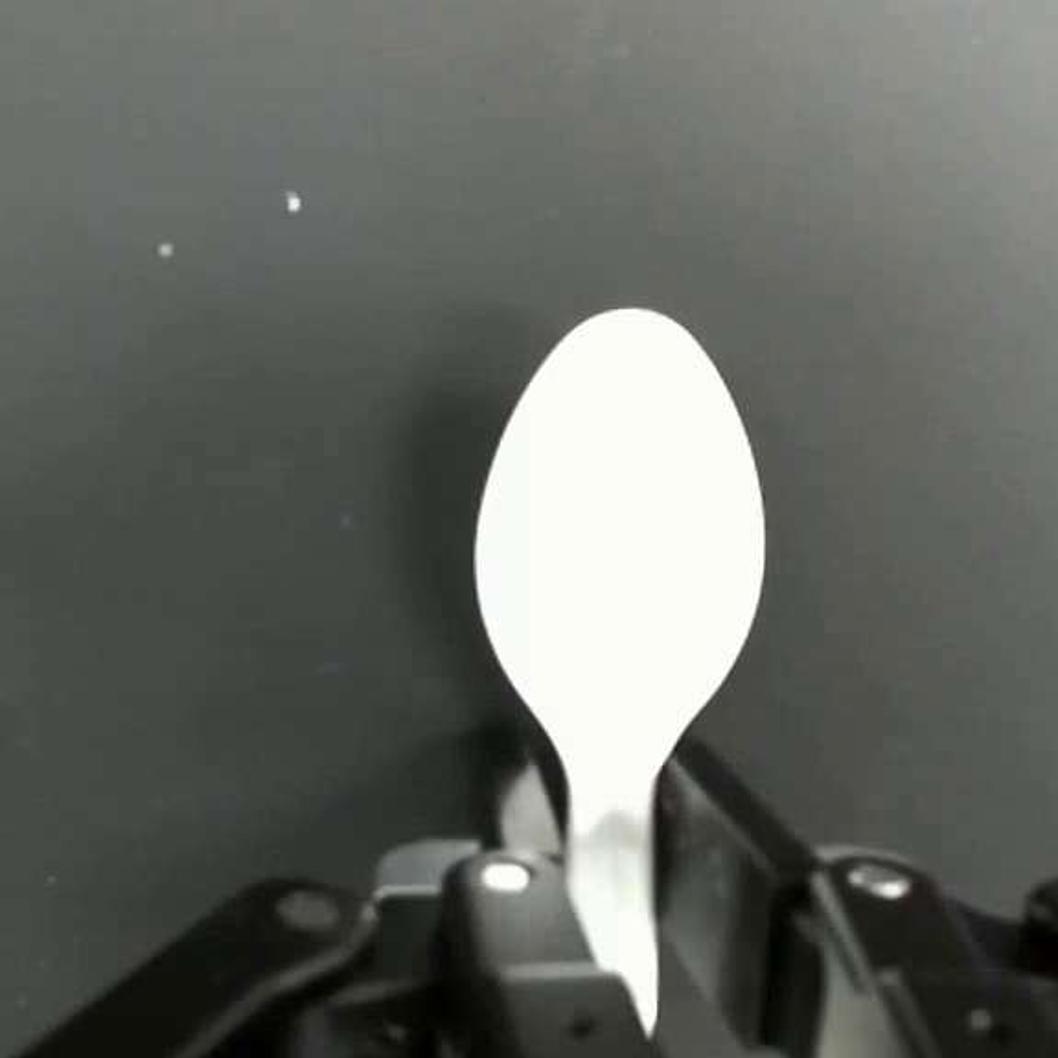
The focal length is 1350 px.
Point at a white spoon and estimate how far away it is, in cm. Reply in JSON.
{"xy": [619, 521], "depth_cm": 15.2}
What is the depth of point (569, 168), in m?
0.150
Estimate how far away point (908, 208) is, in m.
0.150
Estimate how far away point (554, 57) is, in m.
0.147
